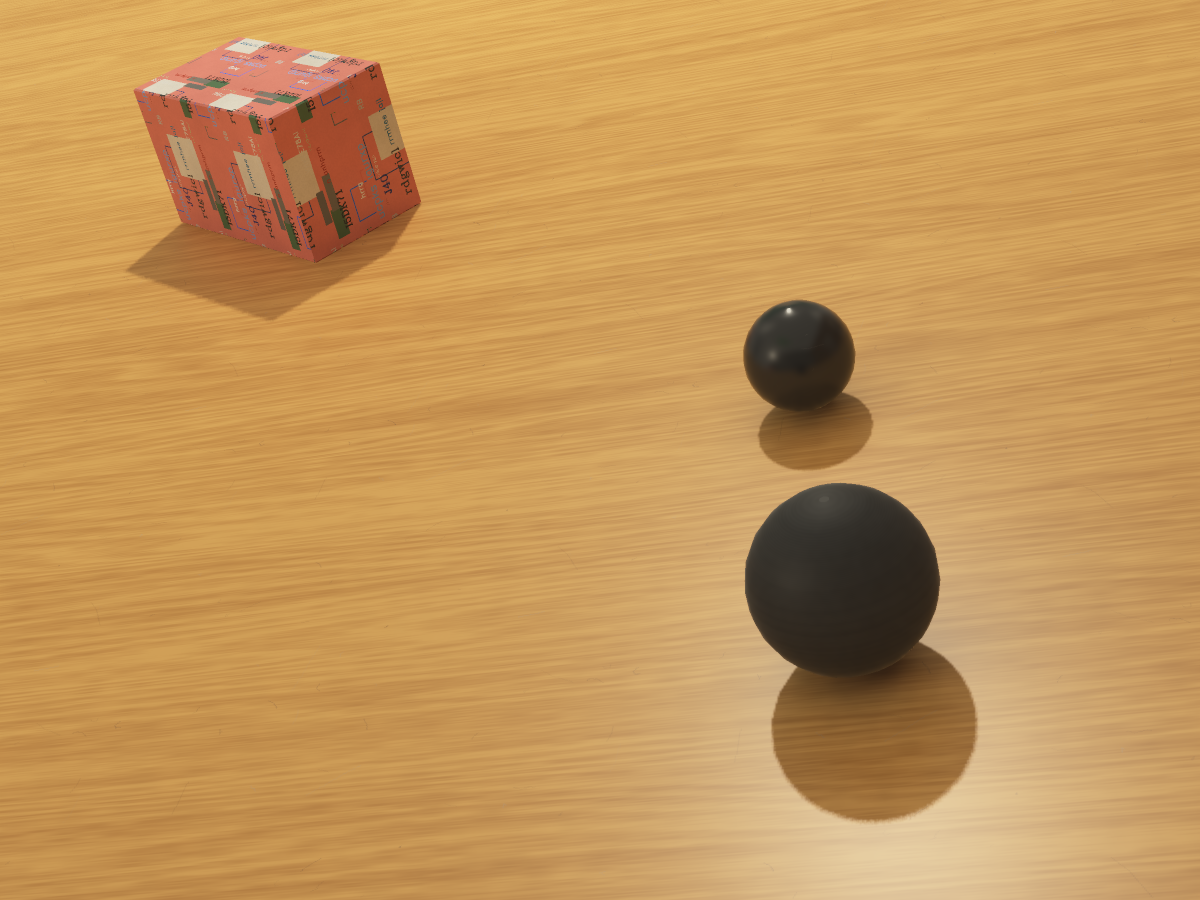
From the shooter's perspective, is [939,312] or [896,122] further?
[896,122]

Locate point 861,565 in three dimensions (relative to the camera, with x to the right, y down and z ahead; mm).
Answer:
(73, 32, 613)

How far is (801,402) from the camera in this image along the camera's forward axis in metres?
0.770

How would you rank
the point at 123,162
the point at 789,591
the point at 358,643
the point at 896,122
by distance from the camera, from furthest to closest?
1. the point at 123,162
2. the point at 896,122
3. the point at 358,643
4. the point at 789,591

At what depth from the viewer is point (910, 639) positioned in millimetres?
626

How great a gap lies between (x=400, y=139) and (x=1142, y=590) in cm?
48.4

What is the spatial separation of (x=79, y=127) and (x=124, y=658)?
577 millimetres

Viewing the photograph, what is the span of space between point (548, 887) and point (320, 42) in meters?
0.783

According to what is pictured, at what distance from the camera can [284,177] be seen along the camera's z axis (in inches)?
38.72

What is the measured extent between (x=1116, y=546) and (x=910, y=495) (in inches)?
3.04

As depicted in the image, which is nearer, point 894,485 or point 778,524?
point 778,524

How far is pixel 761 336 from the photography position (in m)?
0.768

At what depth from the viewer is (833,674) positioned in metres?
0.632

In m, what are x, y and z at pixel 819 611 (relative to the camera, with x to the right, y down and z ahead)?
(0.062, 0.045, 0.615)

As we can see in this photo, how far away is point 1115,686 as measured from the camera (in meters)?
0.616

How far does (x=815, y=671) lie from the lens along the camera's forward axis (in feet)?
2.075

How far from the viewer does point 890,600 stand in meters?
0.615
